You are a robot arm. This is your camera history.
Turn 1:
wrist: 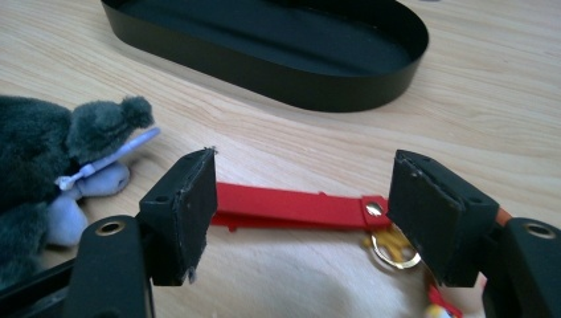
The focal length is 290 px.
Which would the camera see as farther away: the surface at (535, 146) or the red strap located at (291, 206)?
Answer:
surface at (535, 146)
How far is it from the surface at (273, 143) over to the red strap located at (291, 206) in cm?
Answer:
5.4
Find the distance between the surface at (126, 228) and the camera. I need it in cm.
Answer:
6.4
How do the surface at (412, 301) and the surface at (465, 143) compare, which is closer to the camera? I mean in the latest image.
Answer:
surface at (412, 301)
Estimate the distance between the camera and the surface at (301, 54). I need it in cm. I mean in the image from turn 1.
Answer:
24.4
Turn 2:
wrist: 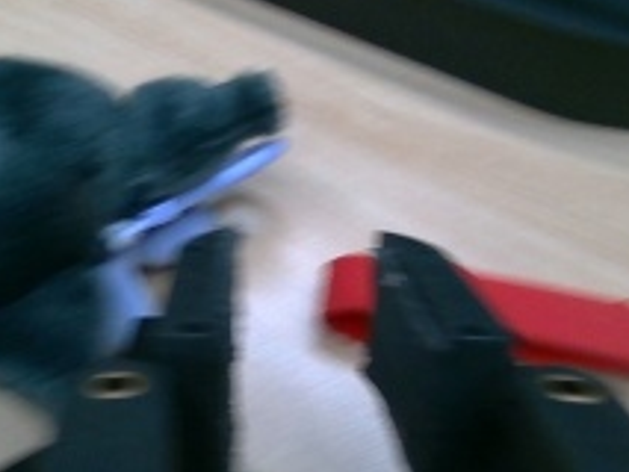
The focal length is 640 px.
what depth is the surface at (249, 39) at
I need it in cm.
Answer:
23.1
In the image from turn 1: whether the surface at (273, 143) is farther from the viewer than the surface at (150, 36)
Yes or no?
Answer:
No.
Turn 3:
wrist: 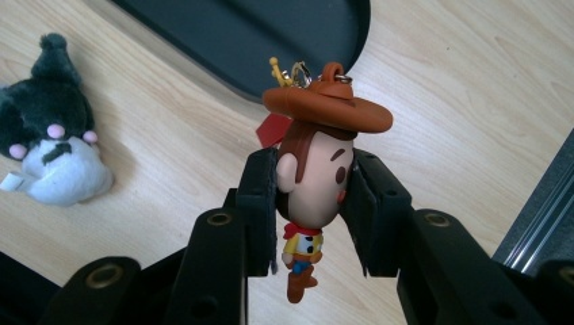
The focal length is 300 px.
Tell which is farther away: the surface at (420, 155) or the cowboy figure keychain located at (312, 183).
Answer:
surface at (420, 155)
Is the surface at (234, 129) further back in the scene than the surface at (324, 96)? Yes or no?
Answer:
Yes.
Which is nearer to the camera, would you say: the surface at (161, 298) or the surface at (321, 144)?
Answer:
surface at (161, 298)
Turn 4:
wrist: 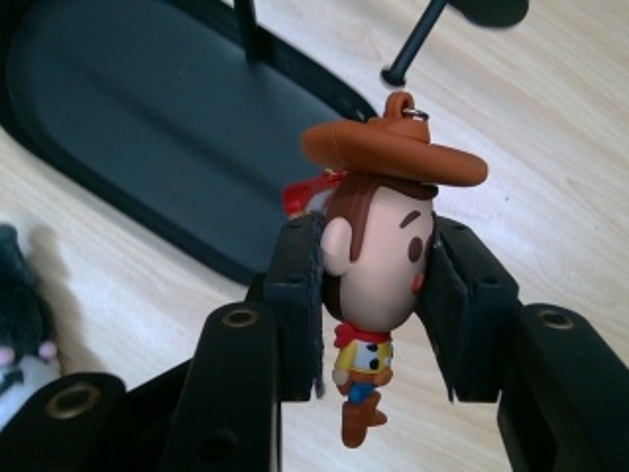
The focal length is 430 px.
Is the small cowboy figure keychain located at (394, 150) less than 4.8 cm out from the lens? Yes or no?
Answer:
No.
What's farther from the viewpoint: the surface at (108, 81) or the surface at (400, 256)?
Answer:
surface at (108, 81)
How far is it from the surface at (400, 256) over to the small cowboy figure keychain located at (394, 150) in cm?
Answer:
2.3
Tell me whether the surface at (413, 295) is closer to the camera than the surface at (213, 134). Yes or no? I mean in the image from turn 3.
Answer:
Yes.
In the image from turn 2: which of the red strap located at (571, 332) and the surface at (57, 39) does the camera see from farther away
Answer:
surface at (57, 39)
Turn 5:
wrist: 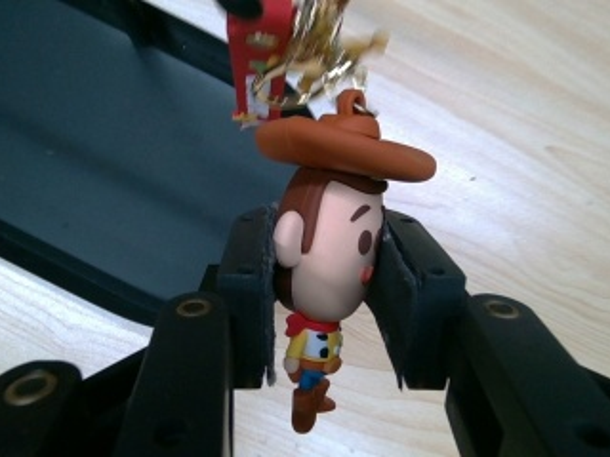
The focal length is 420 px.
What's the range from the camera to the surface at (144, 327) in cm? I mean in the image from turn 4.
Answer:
30.5
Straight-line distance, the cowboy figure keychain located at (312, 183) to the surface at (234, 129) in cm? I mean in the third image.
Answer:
19.1
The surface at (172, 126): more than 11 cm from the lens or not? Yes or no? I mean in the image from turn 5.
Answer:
Yes.
